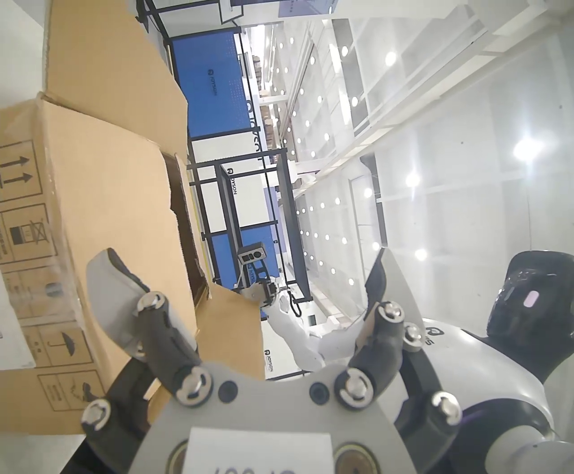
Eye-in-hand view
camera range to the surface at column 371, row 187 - 16.9 feet
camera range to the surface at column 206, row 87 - 9.6 feet
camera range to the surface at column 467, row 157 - 11.4 feet
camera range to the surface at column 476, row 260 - 11.8 feet
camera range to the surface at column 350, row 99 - 15.4 feet
